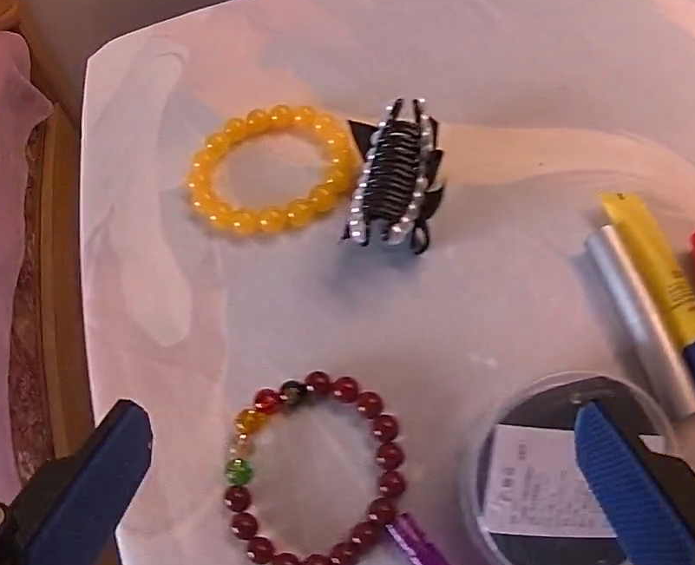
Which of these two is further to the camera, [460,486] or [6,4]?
[6,4]

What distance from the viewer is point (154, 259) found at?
22.3 centimetres

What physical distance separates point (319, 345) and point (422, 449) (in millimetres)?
55

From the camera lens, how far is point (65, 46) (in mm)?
959

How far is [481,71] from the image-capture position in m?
0.264

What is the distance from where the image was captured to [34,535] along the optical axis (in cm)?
6.5

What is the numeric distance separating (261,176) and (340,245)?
0.053 m

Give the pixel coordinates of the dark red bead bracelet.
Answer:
(314, 475)

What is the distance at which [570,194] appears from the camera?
22.5 centimetres

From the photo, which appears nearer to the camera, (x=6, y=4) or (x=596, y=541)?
(x=596, y=541)

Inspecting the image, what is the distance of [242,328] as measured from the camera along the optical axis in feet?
0.676

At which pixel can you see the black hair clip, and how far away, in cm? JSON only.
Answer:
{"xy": [391, 184], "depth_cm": 20.2}

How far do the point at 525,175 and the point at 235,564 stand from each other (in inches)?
7.95

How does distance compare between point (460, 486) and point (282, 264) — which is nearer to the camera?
point (460, 486)

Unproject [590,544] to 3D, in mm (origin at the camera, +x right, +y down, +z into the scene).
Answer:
(76, 84, 141)

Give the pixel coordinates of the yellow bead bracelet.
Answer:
(271,172)

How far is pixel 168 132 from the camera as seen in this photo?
25.8cm

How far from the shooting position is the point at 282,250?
221 mm

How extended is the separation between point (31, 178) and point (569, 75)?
0.841 meters

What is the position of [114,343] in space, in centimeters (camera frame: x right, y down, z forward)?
(-9.7, 2.6, 20.6)
